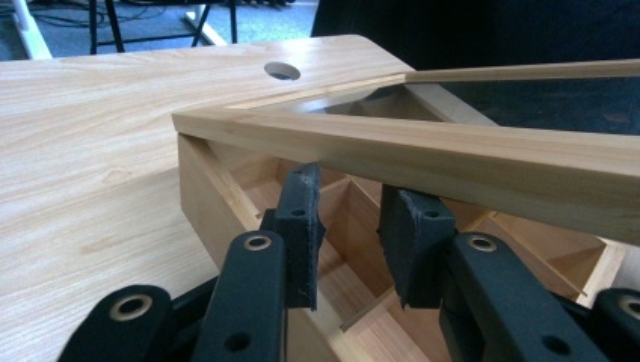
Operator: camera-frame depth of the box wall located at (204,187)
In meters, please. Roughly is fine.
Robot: 0.20m
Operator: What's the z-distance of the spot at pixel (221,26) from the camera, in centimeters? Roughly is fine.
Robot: 185cm
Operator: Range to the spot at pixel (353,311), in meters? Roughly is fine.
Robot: 0.22m
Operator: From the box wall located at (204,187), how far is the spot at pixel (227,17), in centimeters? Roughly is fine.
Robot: 208cm
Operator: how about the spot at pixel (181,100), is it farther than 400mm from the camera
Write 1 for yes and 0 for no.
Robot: 0
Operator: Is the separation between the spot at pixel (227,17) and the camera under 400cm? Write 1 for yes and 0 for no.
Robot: 1
